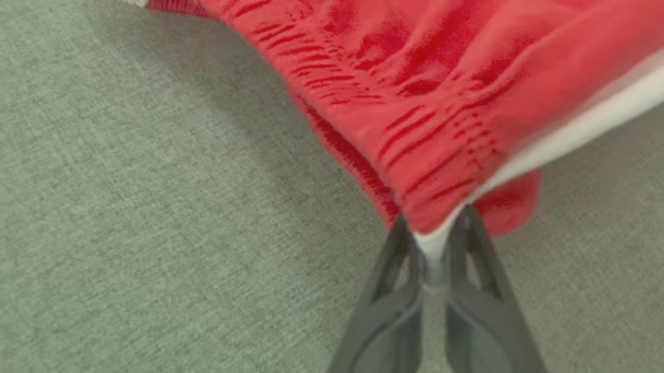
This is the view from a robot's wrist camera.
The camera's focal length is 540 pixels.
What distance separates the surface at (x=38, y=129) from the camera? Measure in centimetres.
19.4 centimetres
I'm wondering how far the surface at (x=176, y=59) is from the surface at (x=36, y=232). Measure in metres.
0.079 metres
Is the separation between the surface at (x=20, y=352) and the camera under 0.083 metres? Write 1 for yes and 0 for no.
0
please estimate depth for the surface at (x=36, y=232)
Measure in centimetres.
17.3 centimetres
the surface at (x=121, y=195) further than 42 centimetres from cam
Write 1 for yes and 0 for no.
0
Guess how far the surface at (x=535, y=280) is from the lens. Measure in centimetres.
16.7 centimetres
